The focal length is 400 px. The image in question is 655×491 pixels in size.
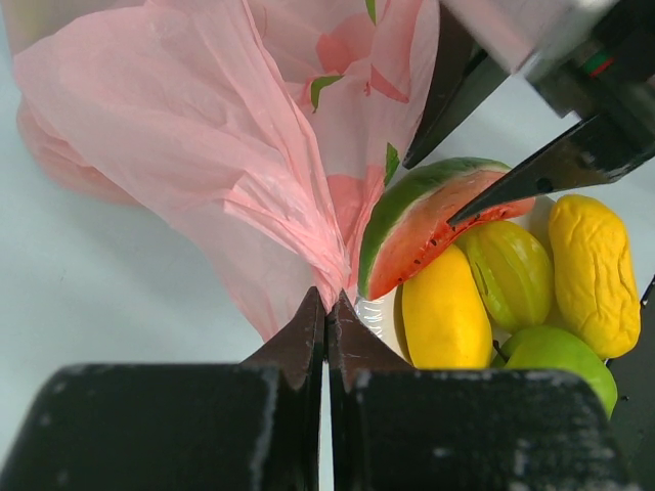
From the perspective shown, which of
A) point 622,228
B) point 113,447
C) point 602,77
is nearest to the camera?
point 113,447

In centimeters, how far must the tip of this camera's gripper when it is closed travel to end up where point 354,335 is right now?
5.4

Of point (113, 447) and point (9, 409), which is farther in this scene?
point (9, 409)

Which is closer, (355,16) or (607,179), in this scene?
(607,179)

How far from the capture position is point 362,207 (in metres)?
0.211

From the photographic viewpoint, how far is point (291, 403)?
0.134 ft

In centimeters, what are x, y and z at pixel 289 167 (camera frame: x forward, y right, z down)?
(16.4, -1.8, -3.2)

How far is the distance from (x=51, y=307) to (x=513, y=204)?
0.343m

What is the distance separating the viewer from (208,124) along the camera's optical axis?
0.175 meters

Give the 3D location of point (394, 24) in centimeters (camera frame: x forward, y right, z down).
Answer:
(22.3, 3.5, -12.6)

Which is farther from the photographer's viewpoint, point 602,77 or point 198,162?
point 198,162

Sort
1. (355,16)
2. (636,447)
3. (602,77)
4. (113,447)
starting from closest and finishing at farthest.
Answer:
(113,447), (602,77), (355,16), (636,447)

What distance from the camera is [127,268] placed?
11.39 inches

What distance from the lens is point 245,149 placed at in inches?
6.58

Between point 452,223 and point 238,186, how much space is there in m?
0.129

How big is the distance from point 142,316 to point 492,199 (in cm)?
25.2

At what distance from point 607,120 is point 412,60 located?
4.29 inches

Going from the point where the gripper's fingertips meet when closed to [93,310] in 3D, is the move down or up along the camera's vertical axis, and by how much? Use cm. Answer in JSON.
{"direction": "down", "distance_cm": 3.0}

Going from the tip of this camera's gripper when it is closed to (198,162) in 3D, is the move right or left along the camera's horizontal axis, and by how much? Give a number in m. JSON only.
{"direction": "left", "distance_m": 0.057}

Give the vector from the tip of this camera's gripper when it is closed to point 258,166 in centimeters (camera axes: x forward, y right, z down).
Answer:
(1.3, -2.9, -5.0)

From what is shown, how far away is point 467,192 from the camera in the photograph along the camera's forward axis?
0.823 ft

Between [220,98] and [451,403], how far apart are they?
17.6cm

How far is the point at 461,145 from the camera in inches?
13.08

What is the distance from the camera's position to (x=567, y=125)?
349 mm

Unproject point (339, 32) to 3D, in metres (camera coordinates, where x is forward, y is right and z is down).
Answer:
(0.315, 0.005, -0.171)

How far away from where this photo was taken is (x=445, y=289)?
267mm

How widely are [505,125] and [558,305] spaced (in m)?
0.157
